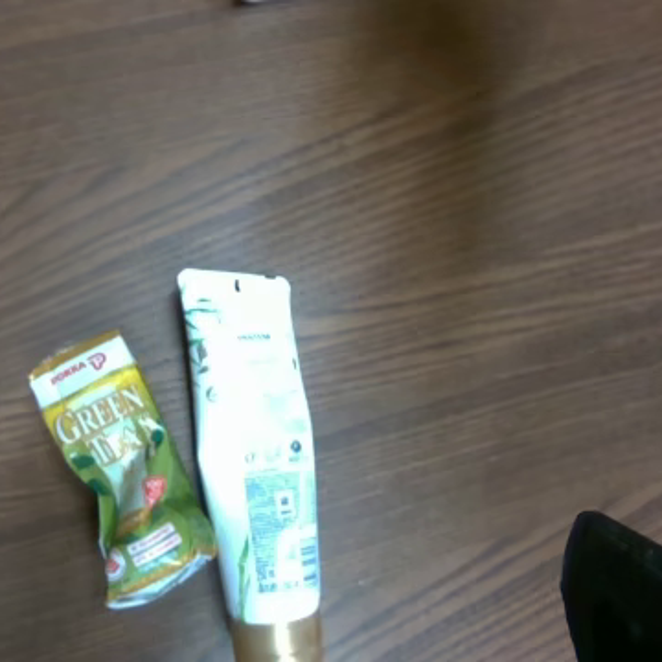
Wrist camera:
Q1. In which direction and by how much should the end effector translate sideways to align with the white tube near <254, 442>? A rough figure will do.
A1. 6 millimeters right

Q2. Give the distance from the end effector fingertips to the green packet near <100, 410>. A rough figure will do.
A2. 217 millimeters

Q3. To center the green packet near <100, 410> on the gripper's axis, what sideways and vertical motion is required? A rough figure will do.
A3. 72 millimeters left; 95 millimeters down

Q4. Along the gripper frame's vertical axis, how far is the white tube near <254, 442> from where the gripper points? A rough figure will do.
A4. 119 millimeters down

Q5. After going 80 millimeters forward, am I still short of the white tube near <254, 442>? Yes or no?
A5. Yes

